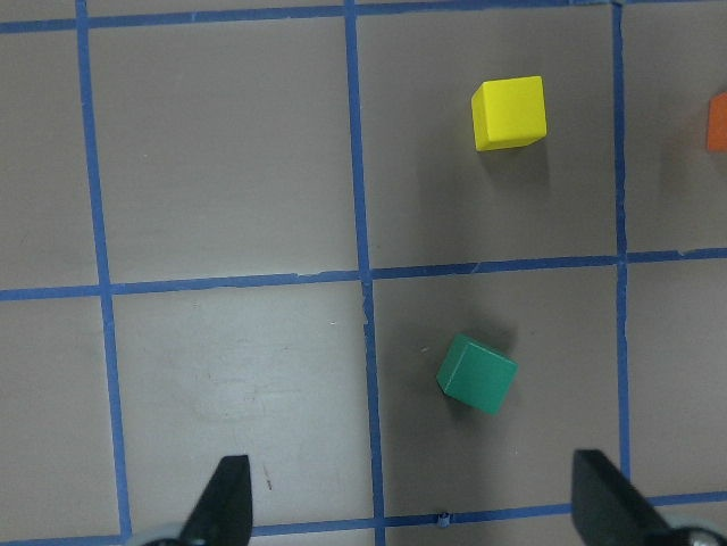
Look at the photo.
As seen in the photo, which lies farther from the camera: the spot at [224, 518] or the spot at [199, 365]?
the spot at [199, 365]
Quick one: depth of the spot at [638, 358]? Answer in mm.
499 millimetres
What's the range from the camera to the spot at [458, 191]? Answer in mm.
484 millimetres
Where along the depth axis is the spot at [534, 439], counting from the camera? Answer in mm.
501 millimetres
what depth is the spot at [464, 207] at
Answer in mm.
485 millimetres
